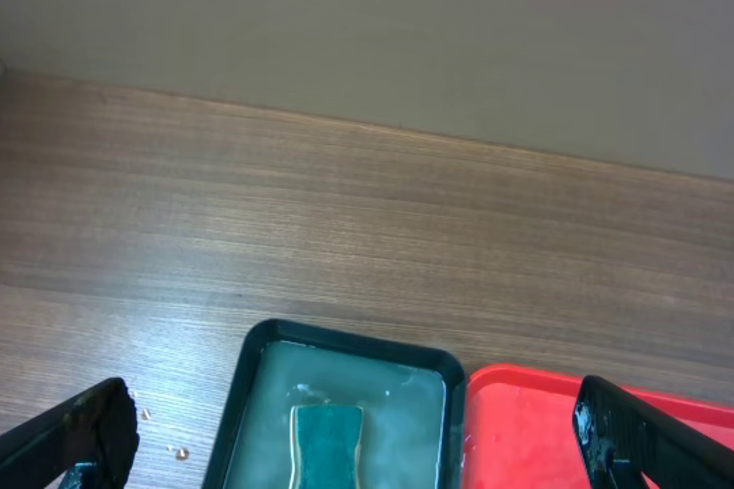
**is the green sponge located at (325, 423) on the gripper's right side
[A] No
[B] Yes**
[A] No

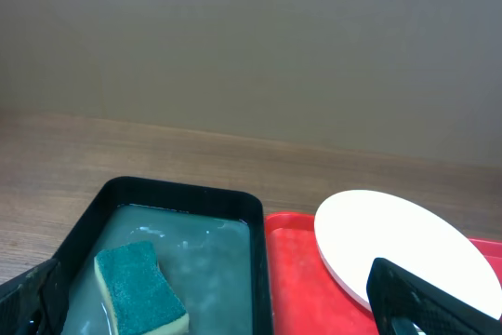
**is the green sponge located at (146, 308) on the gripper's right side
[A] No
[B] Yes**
[A] No

